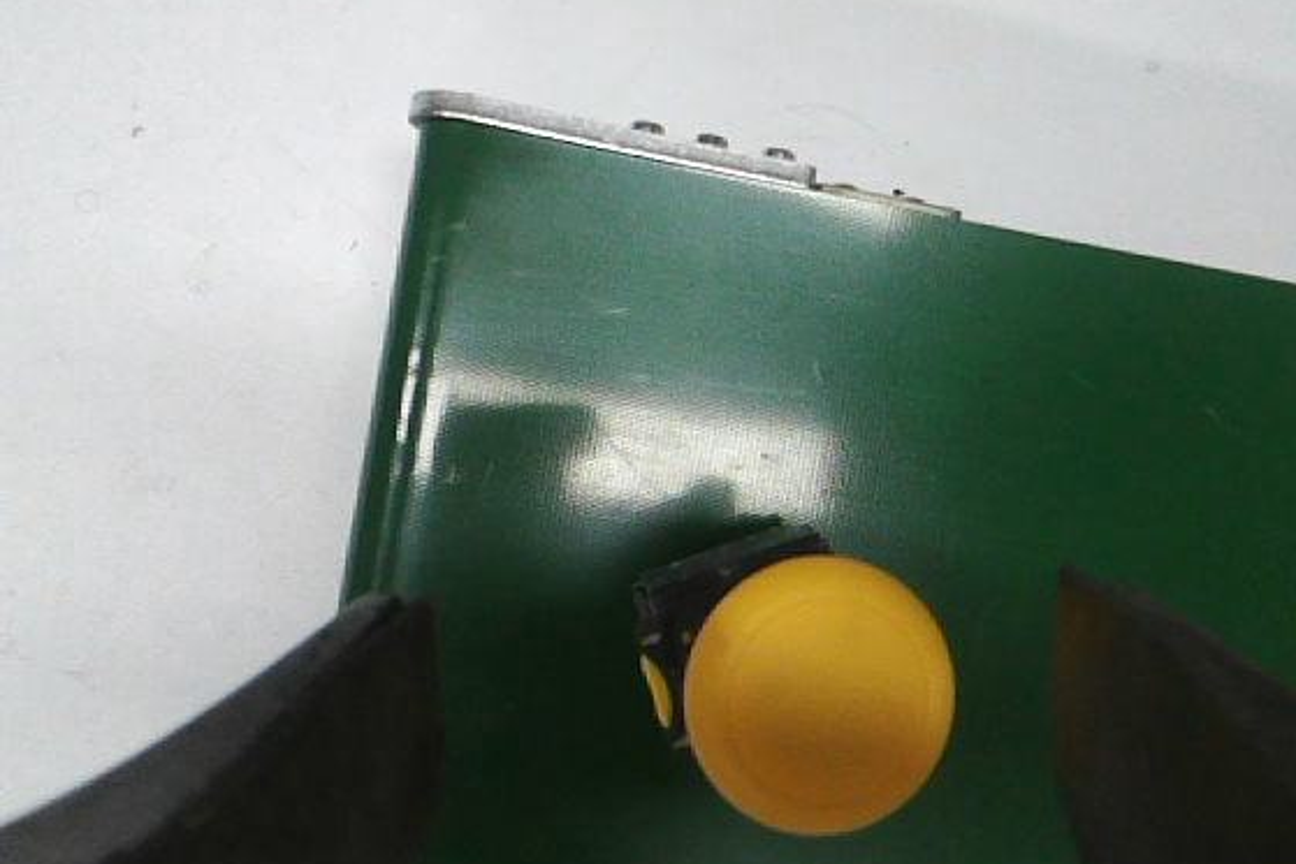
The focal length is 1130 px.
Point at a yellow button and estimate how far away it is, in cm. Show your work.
Pixel: (821, 668)
Edge pixels: (819, 557), (819, 832)
Apparent size = 832 - 557 = 275 px
Physical size ≈ 3.8 cm
Depth = focal length · physical size / apparent size = 1130 · 3.8 / 275 = 15.6 cm
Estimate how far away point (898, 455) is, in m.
0.236
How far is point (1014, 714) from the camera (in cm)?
24.0
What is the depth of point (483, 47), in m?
0.286
